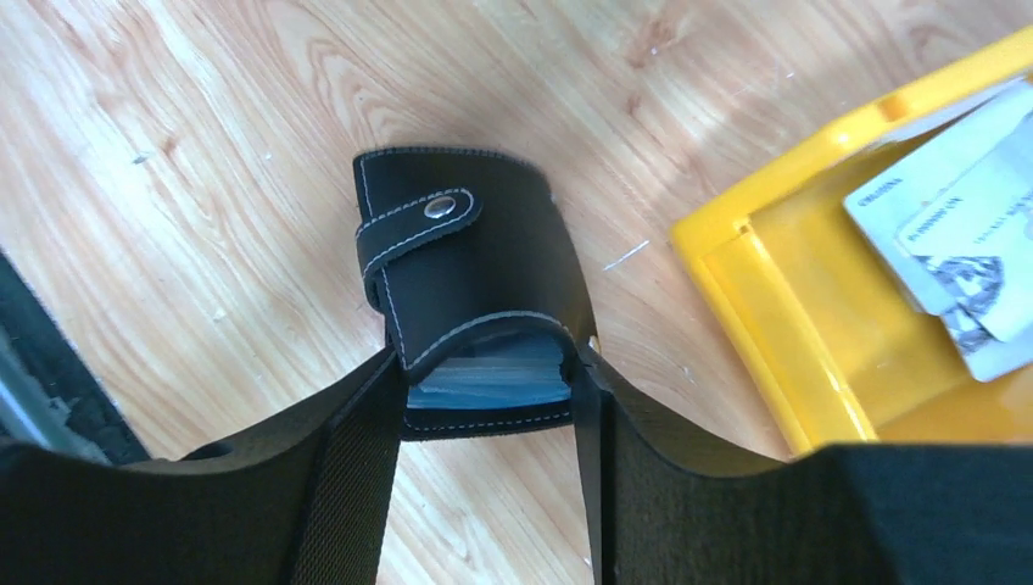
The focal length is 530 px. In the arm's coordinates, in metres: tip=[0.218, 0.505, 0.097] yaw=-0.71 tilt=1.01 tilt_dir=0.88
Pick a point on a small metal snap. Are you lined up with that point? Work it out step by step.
Small metal snap: pixel (439, 207)
Where the gripper would land if lowered vertically: (490, 358)
Offset right in the image ≈ -0.015 m
Offset up in the image ≈ 0.044 m
Image right, in the arm's axes = (cos(yaw), sin(yaw)) = (cos(-0.71), sin(-0.71)) = (0.758, -0.652)
Image up, in the arm's axes = (-sin(yaw), cos(yaw)) = (0.652, 0.758)
Move = offset right × image right + offset up × image up = -0.015 × (0.758, -0.652) + 0.044 × (0.652, 0.758) = (0.017, 0.043) m
Target = tip + move = (0.218, 0.505) + (0.017, 0.043) = (0.235, 0.548) m
Distance to move = √(0.017² + 0.043²) = 0.046 m
Lined up (within 0.02 m)? 0.046 ≥ 0.02, so no
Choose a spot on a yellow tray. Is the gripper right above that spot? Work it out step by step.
Yellow tray: pixel (863, 378)
Where the gripper would land if lowered vertically: (490, 358)
Offset right in the image ≈ 0.145 m
Offset up in the image ≈ -0.008 m
Image right, in the arm's axes = (cos(yaw), sin(yaw)) = (cos(-0.71), sin(-0.71)) = (0.758, -0.652)
Image up, in the arm's axes = (-sin(yaw), cos(yaw)) = (0.652, 0.758)
Move = offset right × image right + offset up × image up = 0.145 × (0.758, -0.652) + (-0.008) × (0.652, 0.758) = (0.105, -0.101) m
Target = tip + move = (0.218, 0.505) + (0.105, -0.101) = (0.323, 0.404) m
Distance to move = √(0.105² + (-0.101)²) = 0.146 m
Lined up (within 0.02 m)? 0.146 ≥ 0.02, so no
